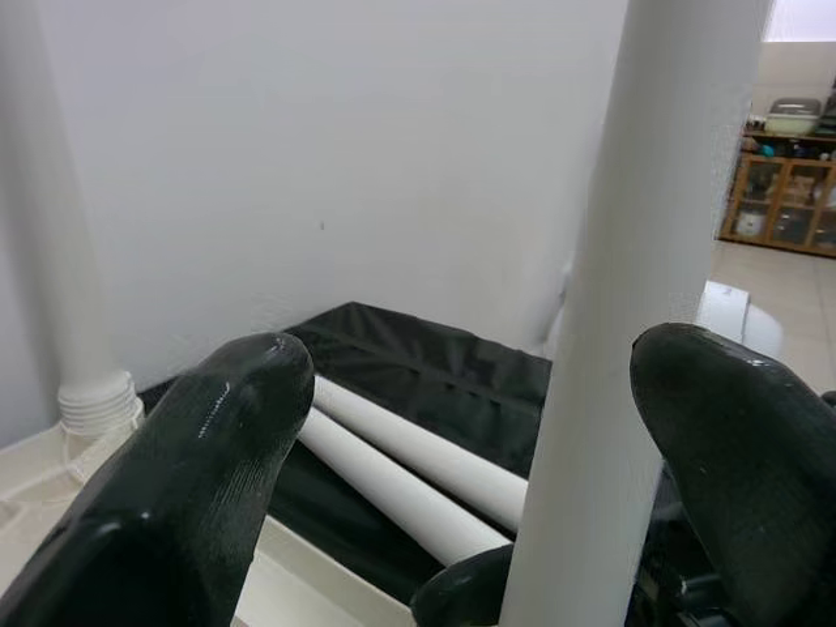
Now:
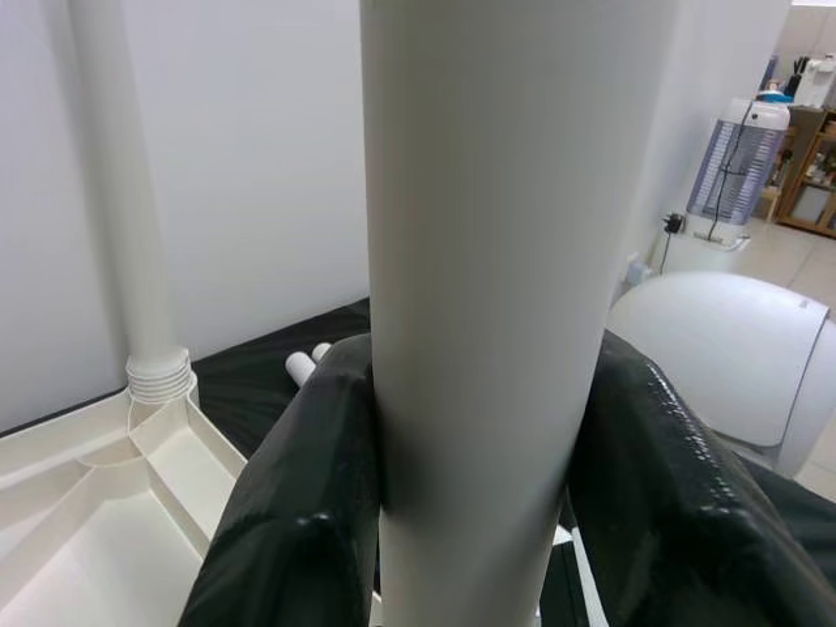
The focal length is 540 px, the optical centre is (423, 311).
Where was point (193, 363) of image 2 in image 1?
[140, 391]
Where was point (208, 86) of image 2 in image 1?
[131, 86]
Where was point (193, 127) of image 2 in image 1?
[118, 129]
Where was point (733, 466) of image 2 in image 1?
on the gripper
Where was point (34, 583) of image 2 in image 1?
out of view
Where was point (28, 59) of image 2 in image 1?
out of view
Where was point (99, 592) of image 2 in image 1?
out of view
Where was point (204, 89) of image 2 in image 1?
[127, 89]
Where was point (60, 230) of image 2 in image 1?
out of view
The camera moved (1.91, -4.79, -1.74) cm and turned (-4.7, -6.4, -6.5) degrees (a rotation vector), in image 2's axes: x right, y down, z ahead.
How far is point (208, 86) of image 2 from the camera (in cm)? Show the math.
Same point in image 1: (131, 86)
Lens distortion: small
Corrected for the turn = (131, 86) rotated by (4.7, 6.4, 6.5) degrees = (224, 17)
Parallax in y = 17 - 86 = -69 px
Pixels from centre = 17 - 311 = -294 px
Depth = (focal length × move down - pixels from centre × move ahead) / parallax = (540 × (-4.79) - (-294) × (-1.74)) / (-69) = (-2586.6 - 511.56) / (-69) = -3098.16 / (-69) = 44.9 cm
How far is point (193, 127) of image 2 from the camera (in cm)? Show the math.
Same point in image 1: (118, 129)
Lens distortion: small
Corrected for the turn = (118, 129) rotated by (4.7, 6.4, 6.5) degrees = (209, 60)
Parallax in y = 60 - 127 = -67 px
Pixels from centre = 60 - 311 = -251 px
Depth = (focal length × move down - pixels from centre × move ahead) / parallax = (540 × (-4.79) - (-251) × (-1.74)) / (-67) = (-2586.6 - 436.74) / (-67) = -3023.34 / (-67) = 45.1 cm
